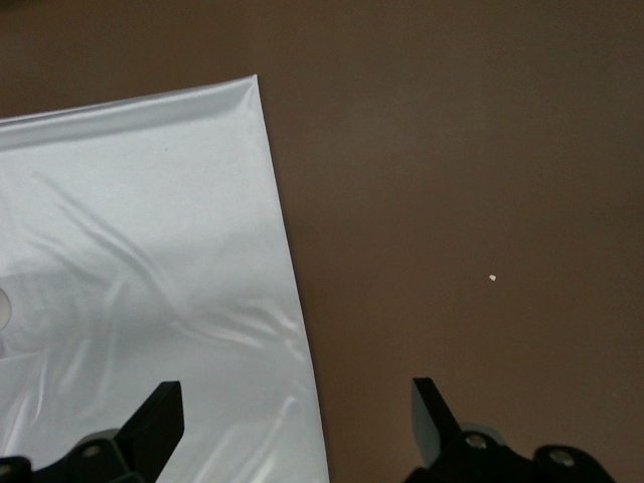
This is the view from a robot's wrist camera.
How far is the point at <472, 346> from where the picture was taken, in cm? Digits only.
61.6
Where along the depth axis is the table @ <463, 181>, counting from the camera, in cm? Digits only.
57.5
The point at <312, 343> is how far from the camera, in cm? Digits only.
61.2
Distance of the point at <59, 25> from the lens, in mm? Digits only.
534
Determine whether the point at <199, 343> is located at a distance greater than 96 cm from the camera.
No
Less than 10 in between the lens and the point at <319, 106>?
No
